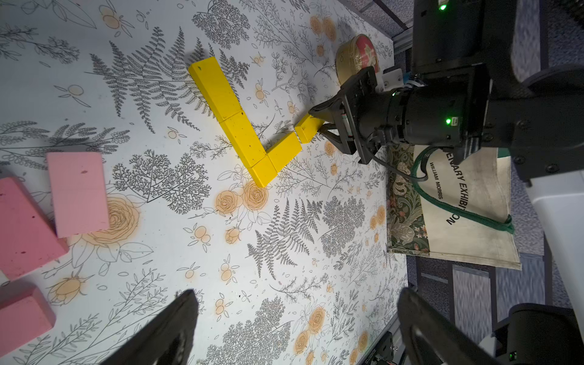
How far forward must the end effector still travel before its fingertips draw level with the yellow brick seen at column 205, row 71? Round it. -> 19 centimeters
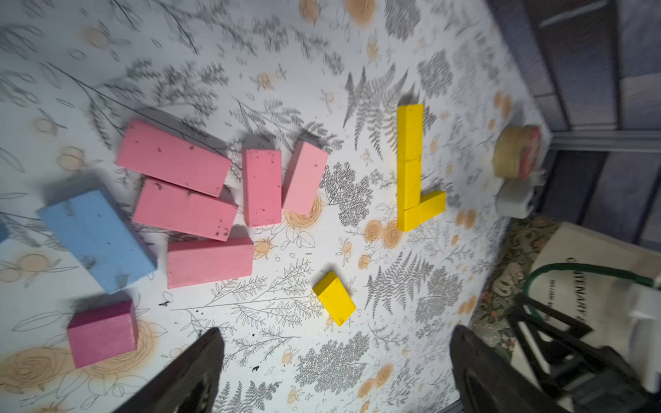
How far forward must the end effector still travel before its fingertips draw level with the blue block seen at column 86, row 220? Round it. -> 6 centimeters
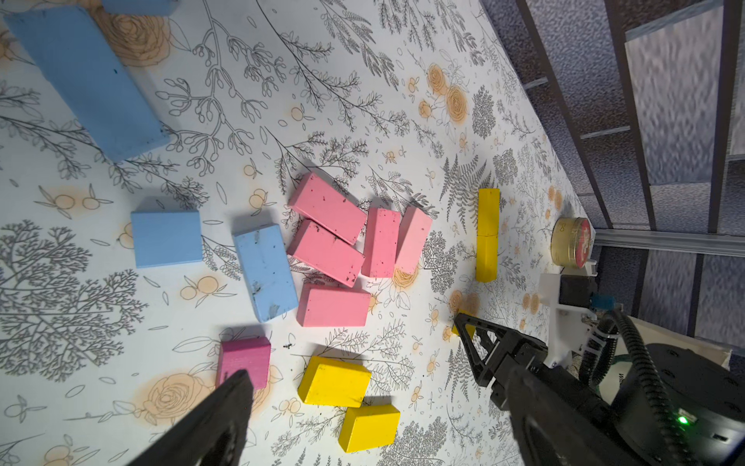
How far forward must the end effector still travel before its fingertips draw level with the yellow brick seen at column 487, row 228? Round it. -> 25 centimeters
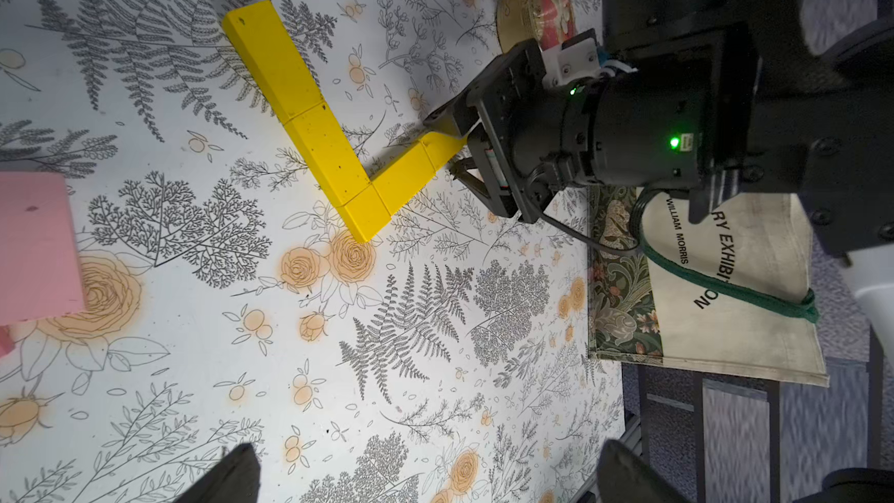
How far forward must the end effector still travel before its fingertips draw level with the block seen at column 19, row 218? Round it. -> 8 centimeters
